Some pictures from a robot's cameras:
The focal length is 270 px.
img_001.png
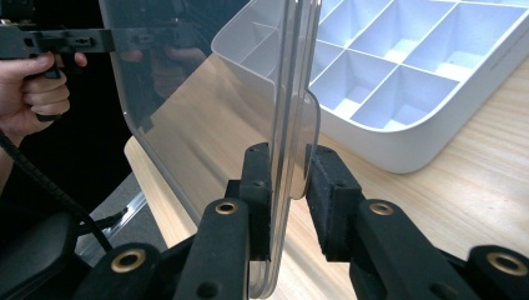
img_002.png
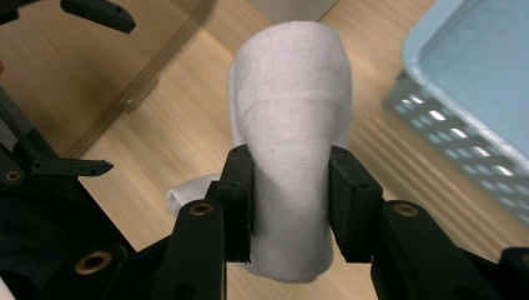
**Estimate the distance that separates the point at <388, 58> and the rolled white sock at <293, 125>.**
0.169 m

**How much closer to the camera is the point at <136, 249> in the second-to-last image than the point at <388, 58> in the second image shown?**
0.156 m

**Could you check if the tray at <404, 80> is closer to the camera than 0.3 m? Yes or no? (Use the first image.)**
yes

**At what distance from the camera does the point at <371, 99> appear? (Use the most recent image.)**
0.216 m

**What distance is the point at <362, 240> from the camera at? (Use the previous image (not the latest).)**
0.067 m

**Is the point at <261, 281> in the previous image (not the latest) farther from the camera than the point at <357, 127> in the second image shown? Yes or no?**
no

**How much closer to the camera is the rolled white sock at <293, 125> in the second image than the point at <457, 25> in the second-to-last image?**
0.165 m

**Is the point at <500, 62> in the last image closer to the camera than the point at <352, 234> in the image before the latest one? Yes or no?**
no

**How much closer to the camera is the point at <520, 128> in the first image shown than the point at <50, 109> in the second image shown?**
0.048 m

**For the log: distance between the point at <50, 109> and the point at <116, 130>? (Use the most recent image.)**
0.077 m

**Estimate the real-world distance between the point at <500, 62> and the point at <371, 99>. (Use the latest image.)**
0.096 m

